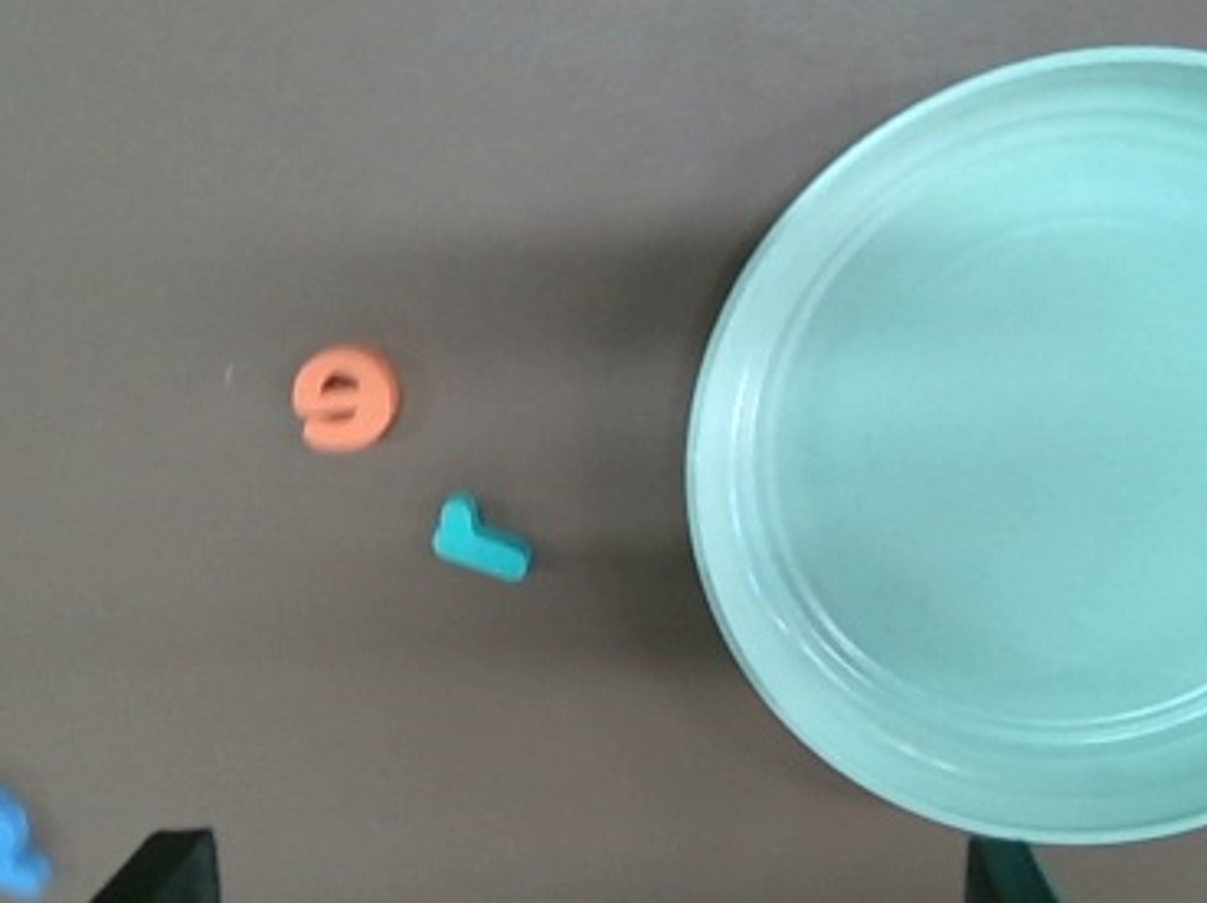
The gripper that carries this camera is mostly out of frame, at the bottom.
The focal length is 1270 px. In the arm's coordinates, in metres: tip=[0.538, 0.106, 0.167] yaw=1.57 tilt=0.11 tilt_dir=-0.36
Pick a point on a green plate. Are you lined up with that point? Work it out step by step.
Green plate: pixel (1113, 423)
Where the gripper would land: (667, 492)
Gap right in the image ≈ 0.114 m
Gap up in the image ≈ 0.018 m
Image right, in the arm's axes = (cos(yaw), sin(yaw)) = (cos(1.57), sin(1.57)) = (0.001, 1.000)
Image up, in the arm's axes = (-sin(yaw), cos(yaw)) = (-1.000, 0.001)
Move = gap right × image right + gap up × image up = 0.114 × (0.001, 1.000) + 0.018 × (-1.000, 0.001) = (-0.018, 0.114) m
Goal = tip + move = (0.538, 0.106) + (-0.018, 0.114) = (0.520, 0.220) m
Length of the move = √((-0.018)² + 0.114²) = 0.115 m
Lined up (within 0.02 m)? 0.115 ≥ 0.02, so no
